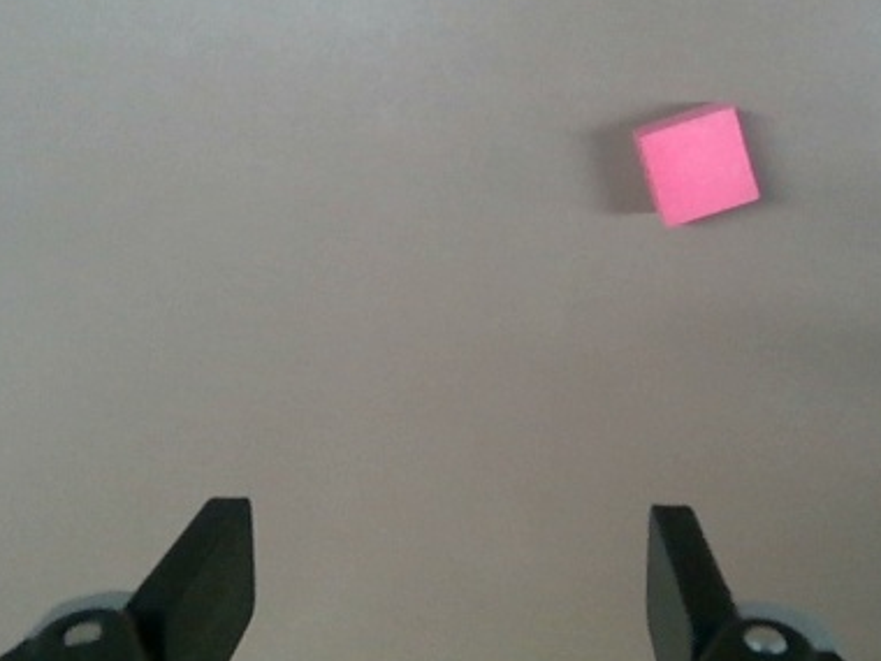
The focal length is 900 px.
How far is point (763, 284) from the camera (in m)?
0.617
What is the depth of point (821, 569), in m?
0.654
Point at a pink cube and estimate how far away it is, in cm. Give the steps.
Pixel: (696, 163)
Opposite edges: (682, 114), (713, 214)
Apparent size = sqrt((713 - 682)^2 + (214 - 114)^2) = 105 px
True size: about 6.4 cm
Depth = focal length * true size / apparent size = 900 * 6.4 / 105 = 54.9 cm
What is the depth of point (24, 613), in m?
0.709
